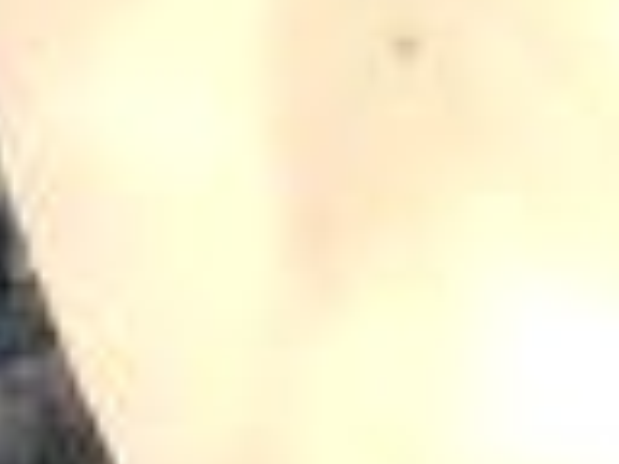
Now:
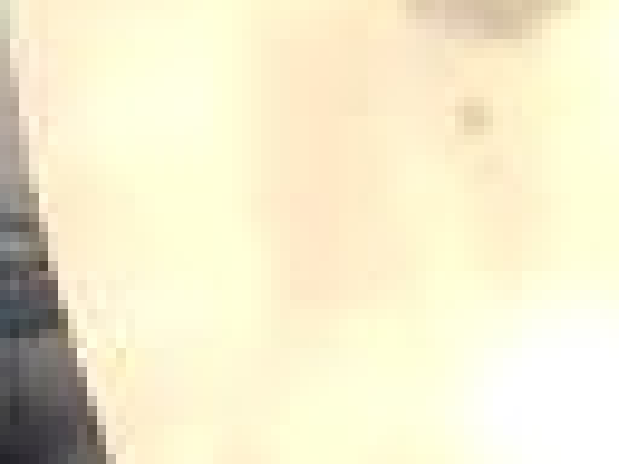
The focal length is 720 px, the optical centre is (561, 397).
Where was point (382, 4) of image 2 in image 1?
out of view
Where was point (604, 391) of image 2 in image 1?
[573, 316]
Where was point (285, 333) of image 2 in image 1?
[257, 297]
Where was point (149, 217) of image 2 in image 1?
[120, 201]
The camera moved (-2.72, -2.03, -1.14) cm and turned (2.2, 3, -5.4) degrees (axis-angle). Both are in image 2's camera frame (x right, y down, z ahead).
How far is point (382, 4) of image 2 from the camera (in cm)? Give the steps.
Same point in image 1: out of view, so can't triangulate
Depth ≈ 30.2 cm
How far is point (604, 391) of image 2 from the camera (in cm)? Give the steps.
Same point in image 1: (573, 316)
Lens distortion: small
With the camera's turn undone = (573, 316) rotated by (-2.2, -3, 5.4) degrees = (542, 344)
Shift in x = 542 - 604 = -62 px
Pixels from centre = 542 - 561 = -19 px
Depth = (focal length · move right - pixels from centre · move ahead) / shift = (720 · (-2.72) - (-19) · (-1.14)) / (-62) = (-1958.4 - 21.66) / (-62) = -1980.06 / (-62) = 31.9 cm
